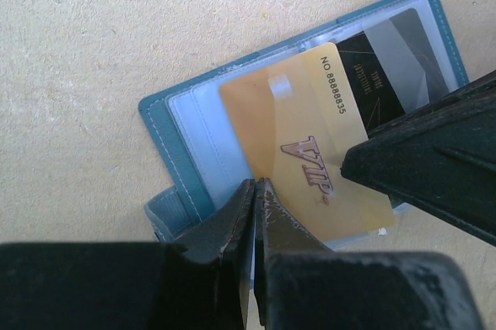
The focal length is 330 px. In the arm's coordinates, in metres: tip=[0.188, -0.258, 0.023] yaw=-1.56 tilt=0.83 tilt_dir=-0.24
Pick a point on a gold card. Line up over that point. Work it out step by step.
Gold card: at (293, 110)
Going straight down, the gripper lands at: (251, 181)
Offset right in the picture: about 0.015 m
Offset up in the picture: about 0.034 m
Picture right, in the arm's axes = (cos(yaw), sin(yaw)) = (cos(-1.56), sin(-1.56)) = (0.011, -1.000)
Picture up, in the arm's axes = (-sin(yaw), cos(yaw)) = (1.000, 0.011)
Move = offset right * picture right + offset up * picture up = 0.015 * (0.011, -1.000) + 0.034 * (1.000, 0.011) = (0.034, -0.015) m
Goal = tip + move = (0.188, -0.258) + (0.034, -0.015) = (0.222, -0.273) m
Distance to move = sqrt(0.034^2 + (-0.015)^2) = 0.037 m
Lined up already (within 0.02 m)? 0.037 >= 0.02, so no
